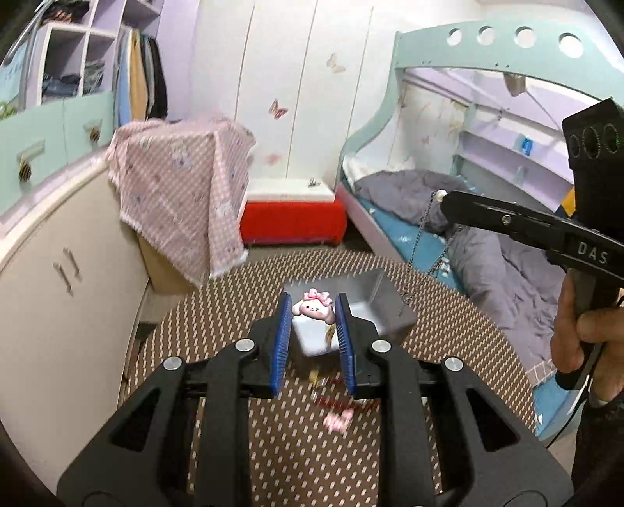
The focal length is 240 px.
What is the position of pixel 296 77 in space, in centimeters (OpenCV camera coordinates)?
(-11.0, -105.9, 129.4)

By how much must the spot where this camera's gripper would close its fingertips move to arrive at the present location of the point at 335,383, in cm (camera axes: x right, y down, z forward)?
(2.6, 12.7, 10.9)

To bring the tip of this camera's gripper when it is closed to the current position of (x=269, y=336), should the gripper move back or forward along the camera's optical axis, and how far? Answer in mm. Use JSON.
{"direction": "back", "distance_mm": 46}

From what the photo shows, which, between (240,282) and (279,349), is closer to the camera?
(279,349)

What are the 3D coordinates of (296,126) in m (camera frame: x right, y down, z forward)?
(-0.110, -0.774, 1.493)

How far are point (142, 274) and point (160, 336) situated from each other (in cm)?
101.1

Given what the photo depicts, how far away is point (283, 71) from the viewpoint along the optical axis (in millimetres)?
1254

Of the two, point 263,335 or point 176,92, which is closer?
point 263,335

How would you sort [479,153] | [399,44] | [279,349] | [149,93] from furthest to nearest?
[479,153] > [399,44] > [149,93] > [279,349]

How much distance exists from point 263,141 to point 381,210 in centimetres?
88.7

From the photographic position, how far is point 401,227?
1.192m

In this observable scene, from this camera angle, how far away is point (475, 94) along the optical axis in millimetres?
1499

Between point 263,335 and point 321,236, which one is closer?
point 263,335

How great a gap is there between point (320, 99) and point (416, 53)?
0.732 metres

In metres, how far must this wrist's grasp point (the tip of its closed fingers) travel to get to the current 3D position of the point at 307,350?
0.098

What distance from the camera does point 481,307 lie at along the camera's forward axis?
2.079ft

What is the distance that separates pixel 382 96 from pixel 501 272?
141.2 centimetres

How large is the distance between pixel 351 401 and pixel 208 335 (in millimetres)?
188

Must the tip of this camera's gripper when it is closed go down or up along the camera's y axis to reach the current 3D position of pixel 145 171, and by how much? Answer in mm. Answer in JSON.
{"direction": "up", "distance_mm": 315}

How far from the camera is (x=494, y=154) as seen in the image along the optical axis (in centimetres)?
144.8

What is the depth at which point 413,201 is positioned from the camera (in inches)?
49.90

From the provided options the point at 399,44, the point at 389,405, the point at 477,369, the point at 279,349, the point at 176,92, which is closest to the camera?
the point at 389,405

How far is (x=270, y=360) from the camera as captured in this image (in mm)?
73

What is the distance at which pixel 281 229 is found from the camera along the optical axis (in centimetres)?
150.6

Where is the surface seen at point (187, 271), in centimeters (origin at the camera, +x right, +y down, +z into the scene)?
(-58.0, 13.5, 99.6)

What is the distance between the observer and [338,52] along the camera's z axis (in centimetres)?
123.4

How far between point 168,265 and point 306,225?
86.3cm
